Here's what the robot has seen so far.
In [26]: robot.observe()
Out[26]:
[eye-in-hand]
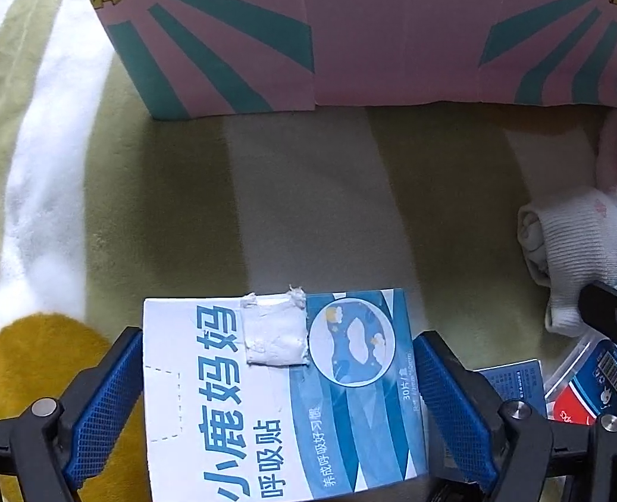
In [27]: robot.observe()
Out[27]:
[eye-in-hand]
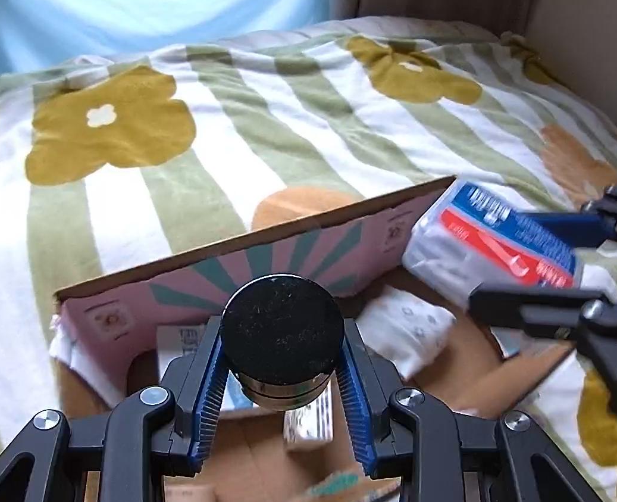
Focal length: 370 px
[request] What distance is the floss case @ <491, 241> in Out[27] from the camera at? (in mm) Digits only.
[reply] 131
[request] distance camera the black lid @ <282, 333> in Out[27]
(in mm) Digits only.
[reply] 98
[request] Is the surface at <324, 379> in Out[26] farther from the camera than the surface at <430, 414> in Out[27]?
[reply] yep
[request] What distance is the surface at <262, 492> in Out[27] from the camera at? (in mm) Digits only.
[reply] 212
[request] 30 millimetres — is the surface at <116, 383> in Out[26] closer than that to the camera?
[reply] nope
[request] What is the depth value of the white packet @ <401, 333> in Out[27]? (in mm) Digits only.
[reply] 261
